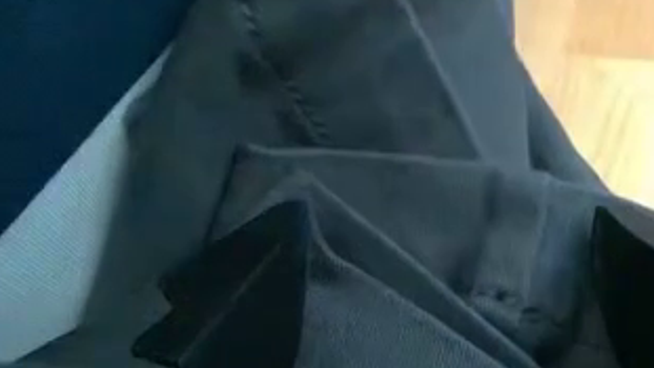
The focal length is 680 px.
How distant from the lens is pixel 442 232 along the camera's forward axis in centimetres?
11.5

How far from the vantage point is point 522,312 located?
0.111 meters

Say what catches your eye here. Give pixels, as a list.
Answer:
- dark grey trouser-like garment (385,263)

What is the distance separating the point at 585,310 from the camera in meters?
0.111

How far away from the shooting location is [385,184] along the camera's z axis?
11.6cm

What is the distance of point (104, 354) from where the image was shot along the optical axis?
0.212ft

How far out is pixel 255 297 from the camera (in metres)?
0.082

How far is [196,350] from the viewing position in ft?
0.217
